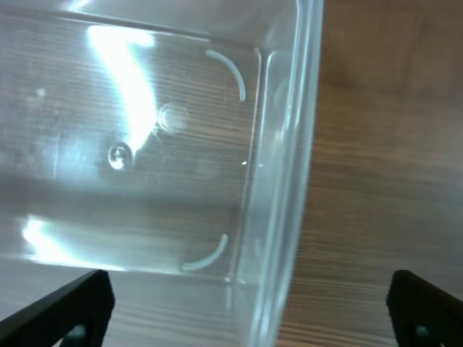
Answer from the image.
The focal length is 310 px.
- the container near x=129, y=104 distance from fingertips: 15.4 cm
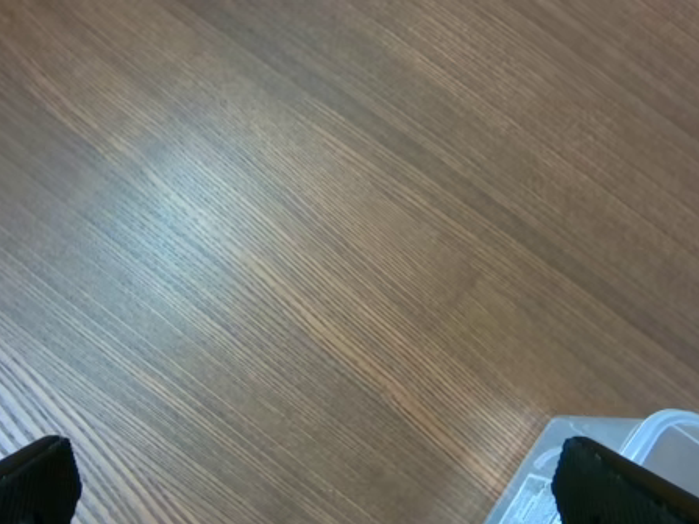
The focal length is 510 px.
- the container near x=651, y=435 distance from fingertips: 18.4 cm
